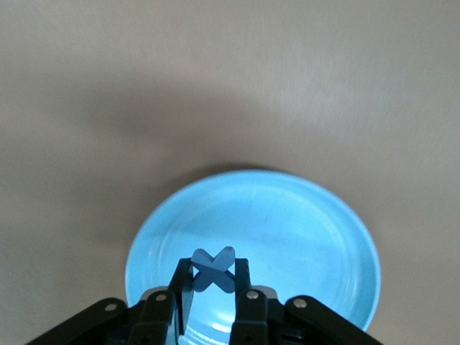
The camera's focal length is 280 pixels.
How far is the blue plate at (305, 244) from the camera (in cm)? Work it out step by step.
Physical size ≈ 17.6 cm
Edges: (138, 231), (377, 256)
Apparent size = √((377 - 138)² + (256 - 231)²) = 240 px
Depth = focal length · physical size / apparent size = 280 · 17.6 / 240 = 20.5 cm
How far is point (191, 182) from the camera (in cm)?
21.6
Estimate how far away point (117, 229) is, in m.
0.228
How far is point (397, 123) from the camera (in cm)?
20.1
